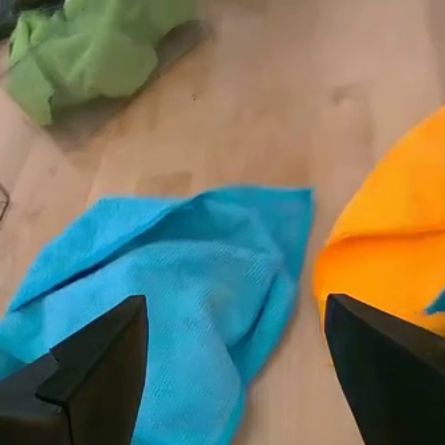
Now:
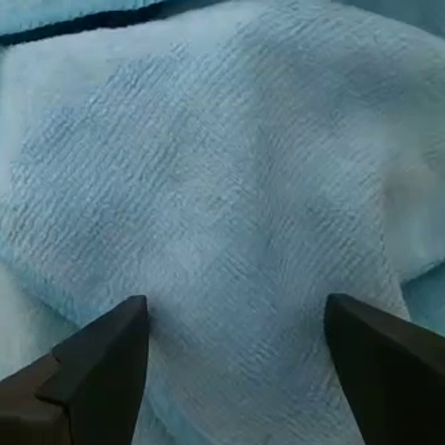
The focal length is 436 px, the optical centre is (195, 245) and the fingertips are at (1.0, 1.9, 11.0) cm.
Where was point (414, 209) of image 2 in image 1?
[227, 308]
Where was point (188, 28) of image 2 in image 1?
[108, 271]
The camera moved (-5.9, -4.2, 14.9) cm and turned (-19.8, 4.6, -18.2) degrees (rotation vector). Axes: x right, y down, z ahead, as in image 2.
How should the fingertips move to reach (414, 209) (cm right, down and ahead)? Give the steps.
In image 1: (227, 308)
Lens distortion: small
Without the rotation = (227, 308) rotated by (19.8, -4.6, 18.2) degrees = (195, 160)
Parallax in x = 195 - 414 = -219 px
Pixels from centre = 195 - 195 = 0 px
Depth = (focal length · move right - pixels from centre · move ahead) / parallax = (436 · (-5.9) - 0 · 14.9) / (-219) = (-2572.4 - 0) / (-219) = -2572.4 / (-219) = 11.7 cm
Right of the camera = (x - centre x) · depth / focal length = (414 - 195) · 11.7 / 436 = 5.9 cm
Down from the camera = (y - centre y) · depth / focal length = (209 - 245) · 11.7 / 436 = -1.0 cm
From the fingertips = (right, down, depth) - fingertips = (5.9, -1.0, 11.7) - (1.0, 1.9, 11.0) = (4.9, -2.9, 0.7) cm
Would the fingertips close on that exact spot? no
